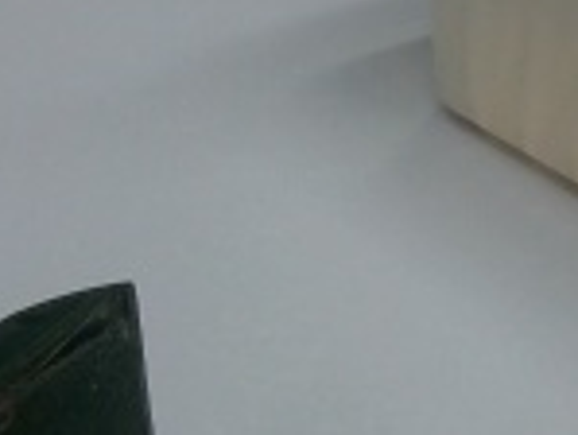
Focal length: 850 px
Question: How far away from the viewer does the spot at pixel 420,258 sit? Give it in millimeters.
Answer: approximately 265 millimeters

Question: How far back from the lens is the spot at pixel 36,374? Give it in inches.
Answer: approximately 3.0 inches

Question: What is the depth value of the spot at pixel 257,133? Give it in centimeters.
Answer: approximately 33.3 centimeters

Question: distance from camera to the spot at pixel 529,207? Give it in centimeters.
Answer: approximately 28.2 centimeters

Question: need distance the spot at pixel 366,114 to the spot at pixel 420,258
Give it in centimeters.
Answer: approximately 9.3 centimeters

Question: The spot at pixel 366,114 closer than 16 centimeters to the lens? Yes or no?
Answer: no

